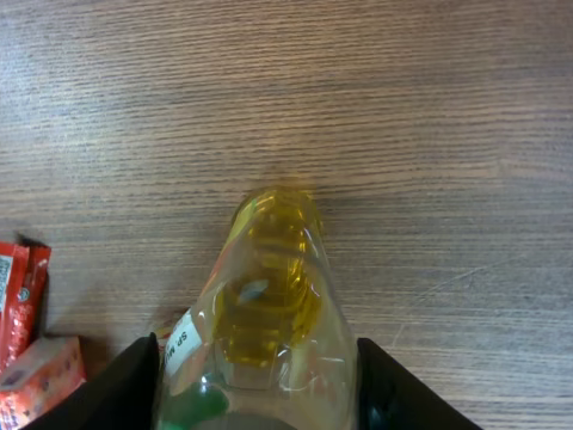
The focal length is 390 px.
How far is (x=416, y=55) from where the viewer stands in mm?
180

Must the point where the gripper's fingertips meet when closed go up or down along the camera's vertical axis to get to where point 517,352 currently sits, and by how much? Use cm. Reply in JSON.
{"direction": "down", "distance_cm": 3.9}

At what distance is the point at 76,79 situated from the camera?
0.607 feet

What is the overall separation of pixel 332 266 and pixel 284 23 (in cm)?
12.2

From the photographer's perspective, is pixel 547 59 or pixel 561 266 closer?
pixel 547 59

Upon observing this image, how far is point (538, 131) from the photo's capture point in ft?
0.617

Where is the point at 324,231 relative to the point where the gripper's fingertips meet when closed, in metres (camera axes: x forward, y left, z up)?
(0.107, -0.027, 0.026)

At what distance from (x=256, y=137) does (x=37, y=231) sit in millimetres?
133

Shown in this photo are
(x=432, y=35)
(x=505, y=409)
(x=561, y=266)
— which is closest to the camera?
(x=432, y=35)

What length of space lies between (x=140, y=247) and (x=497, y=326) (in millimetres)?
196

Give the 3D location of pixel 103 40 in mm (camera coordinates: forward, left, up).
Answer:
(180, 89, 85)

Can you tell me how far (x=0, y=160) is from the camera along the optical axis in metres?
0.195

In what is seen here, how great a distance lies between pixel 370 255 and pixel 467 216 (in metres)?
0.050

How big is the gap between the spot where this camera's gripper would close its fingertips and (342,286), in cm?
12.1

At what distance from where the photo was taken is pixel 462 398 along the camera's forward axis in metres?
0.225

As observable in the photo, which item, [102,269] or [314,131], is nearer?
[314,131]

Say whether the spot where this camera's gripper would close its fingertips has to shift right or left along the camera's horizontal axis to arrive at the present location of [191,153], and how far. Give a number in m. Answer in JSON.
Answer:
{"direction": "left", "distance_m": 0.040}

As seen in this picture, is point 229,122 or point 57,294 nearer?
point 229,122

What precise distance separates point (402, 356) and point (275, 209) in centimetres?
11.0

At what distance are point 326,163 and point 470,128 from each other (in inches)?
2.70

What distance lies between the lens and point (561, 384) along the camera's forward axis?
0.221 m

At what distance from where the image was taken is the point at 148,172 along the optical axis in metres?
0.196

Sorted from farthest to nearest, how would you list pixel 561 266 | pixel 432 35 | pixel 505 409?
pixel 505 409 > pixel 561 266 > pixel 432 35

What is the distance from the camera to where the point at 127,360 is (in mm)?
76

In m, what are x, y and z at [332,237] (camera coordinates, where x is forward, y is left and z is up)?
(0.202, -0.023, -0.011)

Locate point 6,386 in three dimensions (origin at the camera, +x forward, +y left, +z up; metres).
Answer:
(0.175, 0.135, -0.083)

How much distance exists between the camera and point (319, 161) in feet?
0.633
